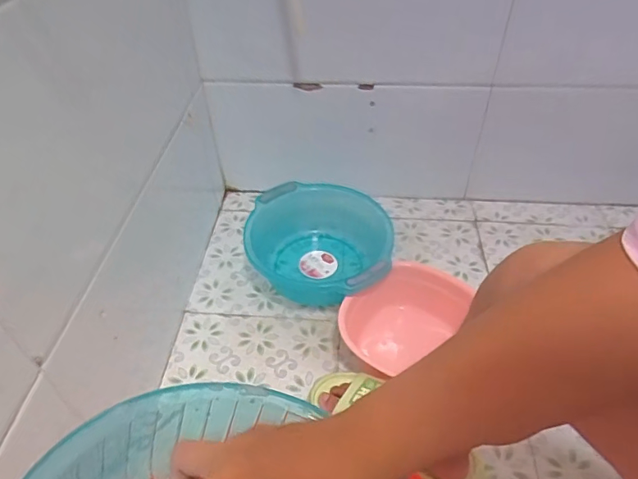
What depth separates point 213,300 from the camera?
964 mm

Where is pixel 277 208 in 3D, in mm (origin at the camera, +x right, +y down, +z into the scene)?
(-93, -69, 1054)

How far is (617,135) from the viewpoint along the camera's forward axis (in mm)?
1020

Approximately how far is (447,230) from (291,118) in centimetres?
45.4

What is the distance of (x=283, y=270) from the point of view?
1032mm

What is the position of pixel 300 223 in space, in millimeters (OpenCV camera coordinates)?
(-42, -37, 1082)

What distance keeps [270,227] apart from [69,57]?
1.746 ft

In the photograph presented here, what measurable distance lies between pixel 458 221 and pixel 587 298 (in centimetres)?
90.4

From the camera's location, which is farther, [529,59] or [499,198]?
[499,198]

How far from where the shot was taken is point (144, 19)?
0.916m

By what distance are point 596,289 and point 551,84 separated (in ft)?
2.720

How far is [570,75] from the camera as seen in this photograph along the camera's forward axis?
2.945ft

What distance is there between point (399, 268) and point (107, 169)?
27.94 inches

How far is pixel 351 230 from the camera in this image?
1.081m

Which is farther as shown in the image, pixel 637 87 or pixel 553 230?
pixel 553 230

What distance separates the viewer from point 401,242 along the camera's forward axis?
109.0 cm

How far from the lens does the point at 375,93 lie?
3.403 ft

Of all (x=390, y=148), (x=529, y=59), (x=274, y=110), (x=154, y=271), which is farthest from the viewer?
(x=390, y=148)

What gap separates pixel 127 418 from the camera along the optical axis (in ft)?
0.900

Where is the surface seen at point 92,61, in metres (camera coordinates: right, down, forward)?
(-0.463, -0.362, 0.961)

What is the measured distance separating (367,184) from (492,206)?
0.349 meters

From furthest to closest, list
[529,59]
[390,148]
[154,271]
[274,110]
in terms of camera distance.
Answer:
1. [390,148]
2. [274,110]
3. [154,271]
4. [529,59]
